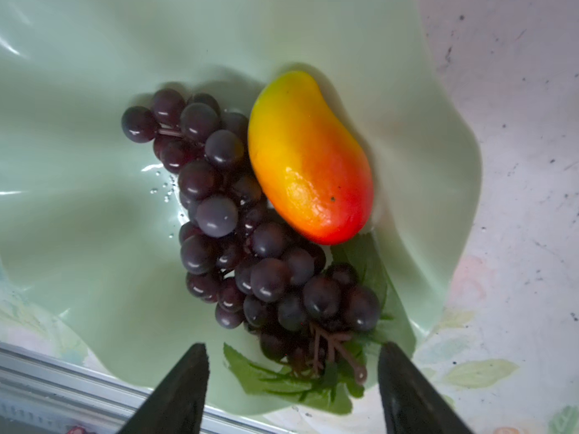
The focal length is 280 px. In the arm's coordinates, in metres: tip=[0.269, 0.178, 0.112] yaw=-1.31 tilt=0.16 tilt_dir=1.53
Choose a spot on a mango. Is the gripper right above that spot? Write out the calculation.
Mango: at (309, 160)
Spot straight below the gripper: (303, 269)
Offset right in the image ≈ 0.001 m
Offset up in the image ≈ 0.049 m
Image right, in the arm's axes = (cos(yaw), sin(yaw)) = (cos(-1.31), sin(-1.31)) = (0.258, -0.966)
Image up, in the arm's axes = (-sin(yaw), cos(yaw)) = (0.966, 0.258)
Move = offset right · image right + offset up · image up = 0.001 · (0.258, -0.966) + 0.049 · (0.966, 0.258) = (0.048, 0.012) m
New position = tip + move = (0.269, 0.178) + (0.048, 0.012) = (0.317, 0.190) m
Distance to move = √(0.048² + 0.012²) = 0.049 m
Lined up (within 0.02 m)? 0.049 ≥ 0.02, so no
